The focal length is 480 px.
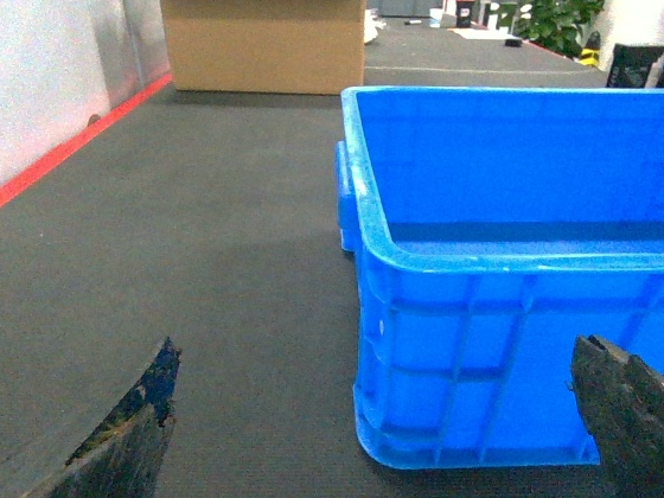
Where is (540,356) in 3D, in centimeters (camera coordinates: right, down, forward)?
(11.2, 5.8, 25.7)

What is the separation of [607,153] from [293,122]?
0.602 metres

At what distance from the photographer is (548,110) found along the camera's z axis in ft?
1.630

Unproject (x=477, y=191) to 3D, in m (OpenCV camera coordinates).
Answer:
(0.166, -0.066, 0.546)

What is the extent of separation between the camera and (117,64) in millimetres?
1056

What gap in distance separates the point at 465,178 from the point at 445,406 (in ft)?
1.057

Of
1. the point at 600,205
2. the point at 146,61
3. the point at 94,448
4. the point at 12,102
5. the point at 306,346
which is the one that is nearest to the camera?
the point at 94,448

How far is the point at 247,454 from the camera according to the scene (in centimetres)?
32.3

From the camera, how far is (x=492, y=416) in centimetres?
28.0

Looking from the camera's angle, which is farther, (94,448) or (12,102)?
(12,102)

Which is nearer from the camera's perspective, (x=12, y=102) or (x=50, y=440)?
(x=50, y=440)

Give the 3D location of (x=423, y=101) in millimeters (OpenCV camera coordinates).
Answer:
(94, -152, 490)

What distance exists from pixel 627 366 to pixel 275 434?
0.954 ft

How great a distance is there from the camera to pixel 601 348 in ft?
0.294

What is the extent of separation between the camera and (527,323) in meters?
0.243

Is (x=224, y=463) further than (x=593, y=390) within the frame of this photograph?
Yes

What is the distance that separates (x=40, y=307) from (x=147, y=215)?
0.644 ft

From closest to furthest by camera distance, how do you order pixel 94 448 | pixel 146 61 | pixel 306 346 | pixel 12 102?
pixel 94 448, pixel 306 346, pixel 12 102, pixel 146 61

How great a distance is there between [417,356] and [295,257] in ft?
0.954

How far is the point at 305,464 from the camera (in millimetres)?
318

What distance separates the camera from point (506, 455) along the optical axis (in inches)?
11.92

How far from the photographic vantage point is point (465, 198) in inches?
21.66

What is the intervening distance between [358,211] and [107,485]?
0.212 metres
